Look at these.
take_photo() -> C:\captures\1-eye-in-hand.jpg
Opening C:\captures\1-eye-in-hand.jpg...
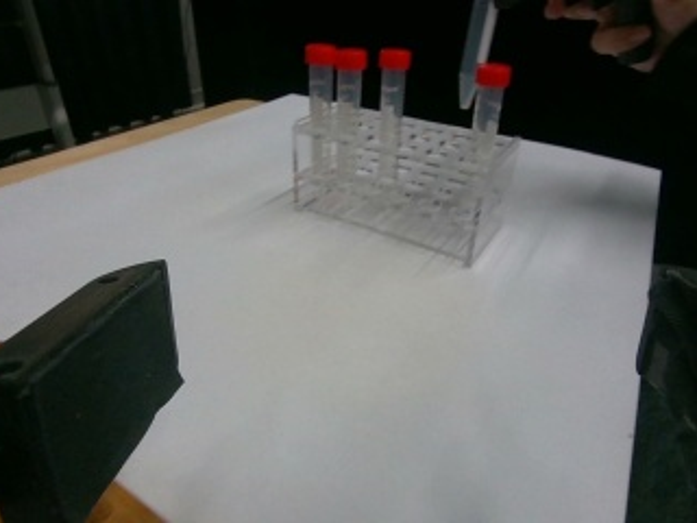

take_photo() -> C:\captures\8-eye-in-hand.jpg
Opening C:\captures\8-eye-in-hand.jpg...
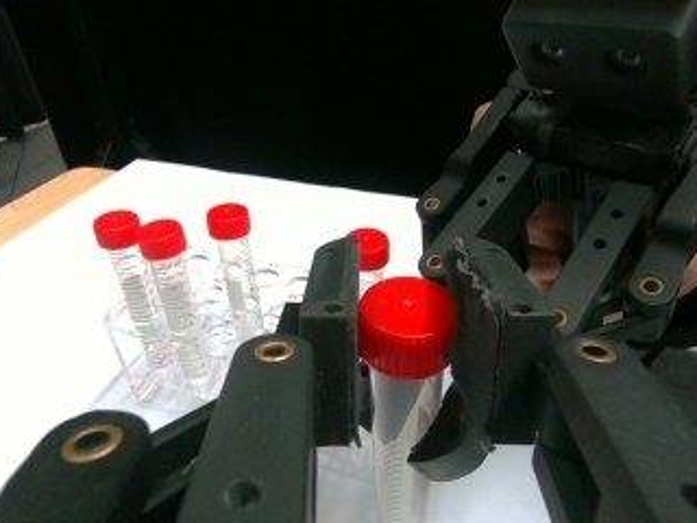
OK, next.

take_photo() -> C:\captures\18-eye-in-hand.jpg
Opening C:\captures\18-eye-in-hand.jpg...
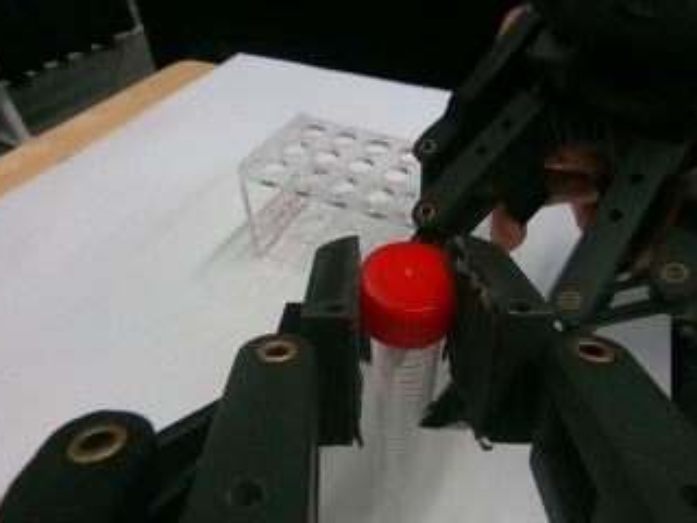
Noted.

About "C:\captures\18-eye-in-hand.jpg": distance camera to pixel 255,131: 0.464 m
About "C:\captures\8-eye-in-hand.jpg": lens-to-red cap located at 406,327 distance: 0.088 m
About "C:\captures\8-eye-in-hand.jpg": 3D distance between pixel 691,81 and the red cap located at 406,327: 0.098 m
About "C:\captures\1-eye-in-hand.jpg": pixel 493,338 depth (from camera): 0.269 m
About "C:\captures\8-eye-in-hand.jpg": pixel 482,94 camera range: 0.835 m
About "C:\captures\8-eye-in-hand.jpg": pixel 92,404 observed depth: 0.296 m
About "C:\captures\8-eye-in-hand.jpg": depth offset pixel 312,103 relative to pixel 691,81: 0.915 m
